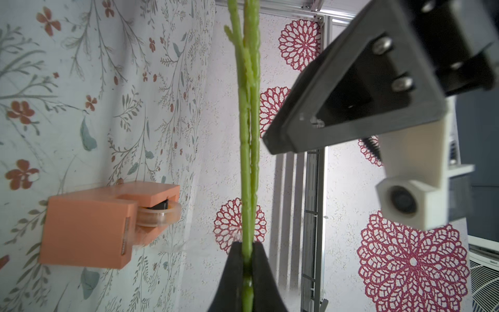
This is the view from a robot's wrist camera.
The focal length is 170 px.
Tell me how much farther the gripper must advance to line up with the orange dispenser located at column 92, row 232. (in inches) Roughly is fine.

1 in

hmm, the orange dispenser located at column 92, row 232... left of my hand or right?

left

